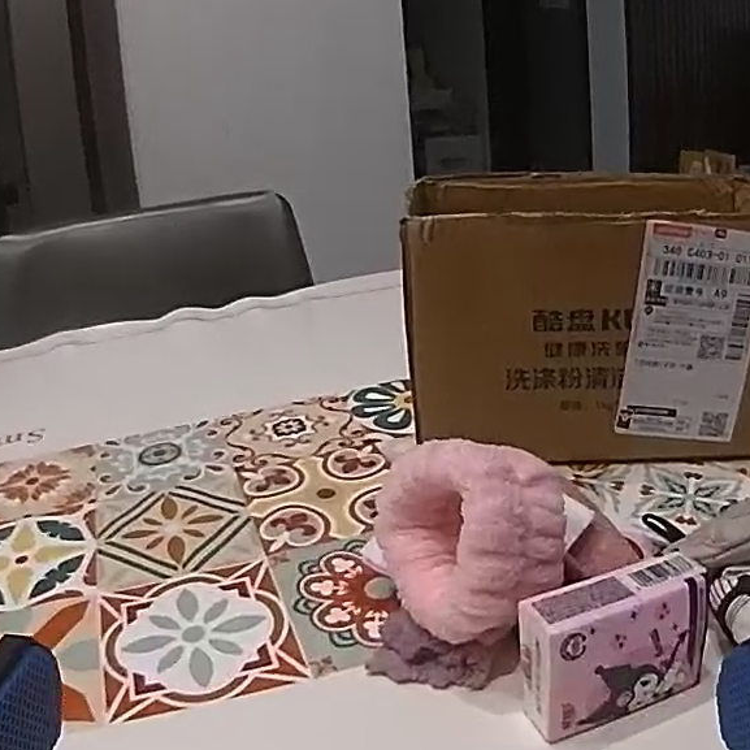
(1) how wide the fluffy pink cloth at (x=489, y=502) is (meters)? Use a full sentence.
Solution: To grasp the fluffy pink cloth at (x=489, y=502), the gripper must open about 0.077 meters.
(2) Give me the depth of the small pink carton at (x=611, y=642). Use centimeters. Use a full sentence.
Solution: The small pink carton at (x=611, y=642) is at a depth of 26.8 centimeters.
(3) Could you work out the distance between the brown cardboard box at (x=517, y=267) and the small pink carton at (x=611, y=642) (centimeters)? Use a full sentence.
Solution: Between the brown cardboard box at (x=517, y=267) and the small pink carton at (x=611, y=642), the distance is 21.6 centimeters.
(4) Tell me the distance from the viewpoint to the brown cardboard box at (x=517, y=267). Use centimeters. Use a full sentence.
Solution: Looking through the camera, the brown cardboard box at (x=517, y=267) is about 41.4 centimeters away.
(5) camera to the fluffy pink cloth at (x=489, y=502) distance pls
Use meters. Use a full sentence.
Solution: The depth of the fluffy pink cloth at (x=489, y=502) is 0.288 meters.
